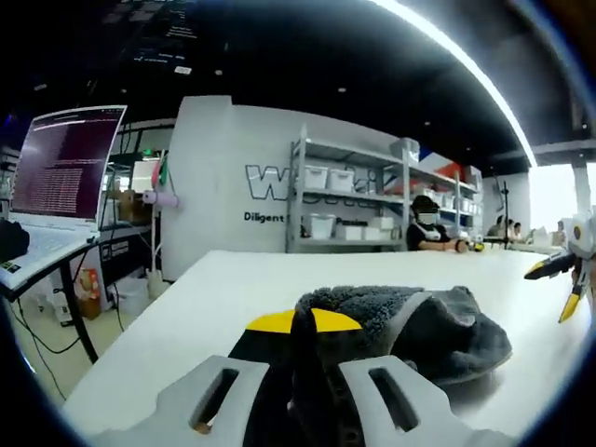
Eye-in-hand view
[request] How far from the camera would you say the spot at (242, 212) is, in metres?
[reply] 2.520 metres
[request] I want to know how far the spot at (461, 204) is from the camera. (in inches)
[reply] 116.0 inches
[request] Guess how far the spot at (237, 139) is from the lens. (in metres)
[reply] 2.450 metres
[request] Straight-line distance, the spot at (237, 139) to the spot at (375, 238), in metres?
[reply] 2.282 metres
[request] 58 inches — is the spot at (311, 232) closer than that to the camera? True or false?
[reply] false
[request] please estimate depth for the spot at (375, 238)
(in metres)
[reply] 2.432 metres
